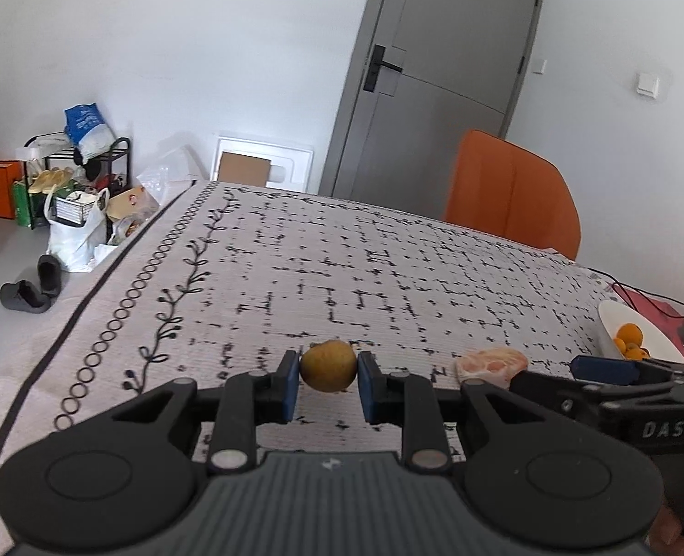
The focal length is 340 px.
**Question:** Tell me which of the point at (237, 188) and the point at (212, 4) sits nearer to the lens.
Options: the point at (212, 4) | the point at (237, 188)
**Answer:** the point at (237, 188)

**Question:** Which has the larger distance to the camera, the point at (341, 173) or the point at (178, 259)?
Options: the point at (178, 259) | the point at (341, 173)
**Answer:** the point at (341, 173)

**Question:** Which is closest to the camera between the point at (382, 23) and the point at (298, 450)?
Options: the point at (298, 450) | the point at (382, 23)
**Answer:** the point at (298, 450)

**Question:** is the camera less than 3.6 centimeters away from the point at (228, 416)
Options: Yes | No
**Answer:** No

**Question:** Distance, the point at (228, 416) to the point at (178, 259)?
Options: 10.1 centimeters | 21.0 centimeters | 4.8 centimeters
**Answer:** 21.0 centimeters

